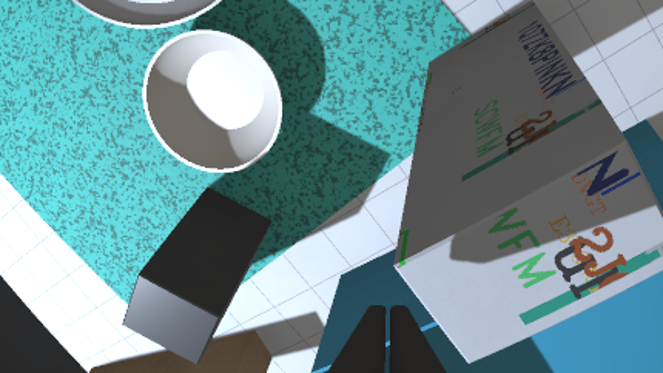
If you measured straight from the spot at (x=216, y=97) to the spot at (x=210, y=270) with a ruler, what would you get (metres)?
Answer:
0.10
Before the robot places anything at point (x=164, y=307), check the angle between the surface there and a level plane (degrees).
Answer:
0
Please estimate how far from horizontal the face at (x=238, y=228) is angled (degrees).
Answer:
90
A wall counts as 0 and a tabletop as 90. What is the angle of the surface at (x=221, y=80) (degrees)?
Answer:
90
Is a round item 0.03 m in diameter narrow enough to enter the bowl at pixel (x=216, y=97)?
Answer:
Yep
